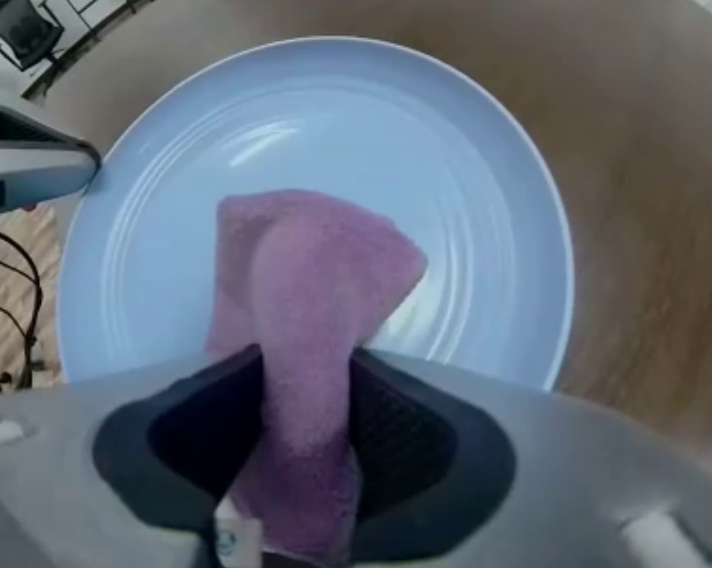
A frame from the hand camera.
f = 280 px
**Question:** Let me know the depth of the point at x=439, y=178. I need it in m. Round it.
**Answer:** 0.14

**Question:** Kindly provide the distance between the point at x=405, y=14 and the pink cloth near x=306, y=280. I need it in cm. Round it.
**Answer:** 24

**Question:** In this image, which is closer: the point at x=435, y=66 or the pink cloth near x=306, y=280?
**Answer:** pink cloth near x=306, y=280

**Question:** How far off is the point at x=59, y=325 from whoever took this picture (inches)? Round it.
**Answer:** 5

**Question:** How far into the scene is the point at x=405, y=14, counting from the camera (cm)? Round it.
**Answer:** 18

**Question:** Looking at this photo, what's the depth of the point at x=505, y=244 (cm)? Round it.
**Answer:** 12

